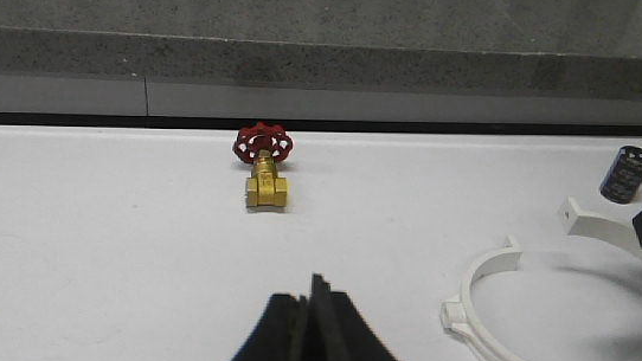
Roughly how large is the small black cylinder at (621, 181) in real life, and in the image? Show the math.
Real size ≈ 5.3 cm
Opposite edges: (610, 200), (641, 148)
Apparent size = √((641 - 610)² + (200 - 148)²) = 61 px
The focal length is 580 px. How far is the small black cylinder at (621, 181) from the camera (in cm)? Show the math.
Depth = focal length · real size / apparent size = 580 · 5.3 / 61 = 50.4 cm
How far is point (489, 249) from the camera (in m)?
0.477
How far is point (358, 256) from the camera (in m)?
0.457
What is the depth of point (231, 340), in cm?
38.4
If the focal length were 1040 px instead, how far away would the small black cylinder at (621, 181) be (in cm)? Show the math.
Depth = focal length · real size / apparent size = 1040 · 5.3 / 61 = 90.4 cm
